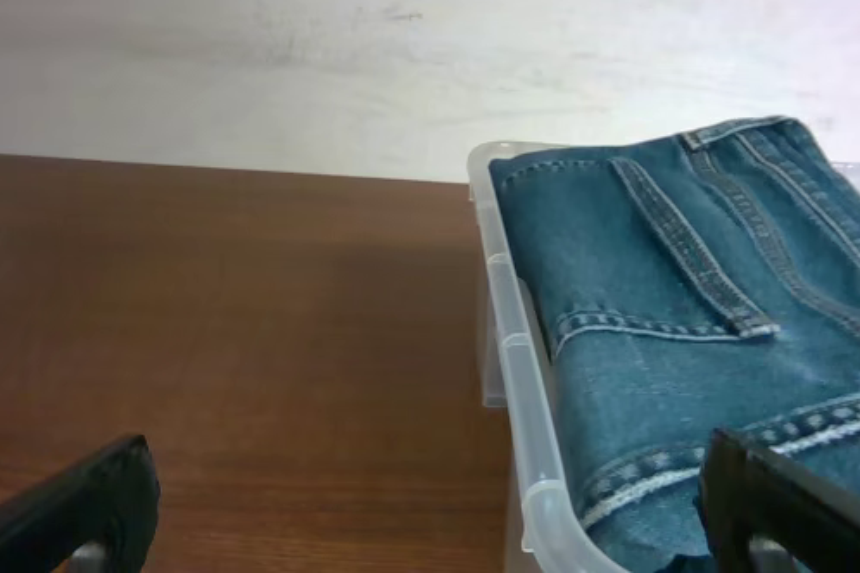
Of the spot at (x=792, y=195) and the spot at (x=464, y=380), the spot at (x=792, y=195) is higher.
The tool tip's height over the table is 17.2 centimetres.
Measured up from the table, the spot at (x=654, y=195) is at 13.9 centimetres.
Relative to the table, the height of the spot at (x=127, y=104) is 6.6 centimetres.
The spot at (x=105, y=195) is 0.0 centimetres above the table.
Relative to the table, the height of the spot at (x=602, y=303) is 13.1 centimetres.
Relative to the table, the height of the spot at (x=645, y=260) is 13.1 centimetres.
